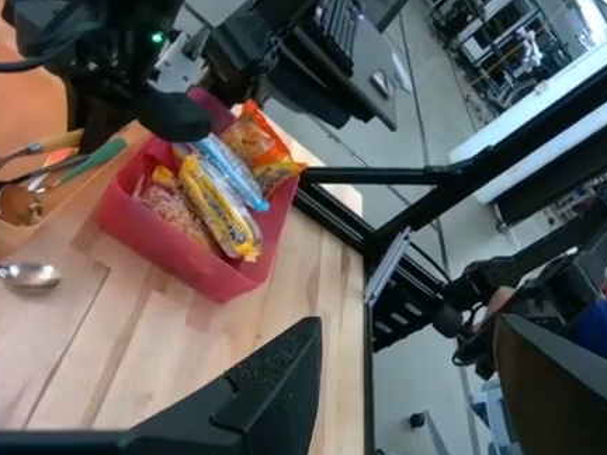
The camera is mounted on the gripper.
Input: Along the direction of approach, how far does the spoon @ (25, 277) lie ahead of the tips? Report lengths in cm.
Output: 25.9
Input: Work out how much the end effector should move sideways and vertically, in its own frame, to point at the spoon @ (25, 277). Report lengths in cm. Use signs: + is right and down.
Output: (-30.6, 9.5)
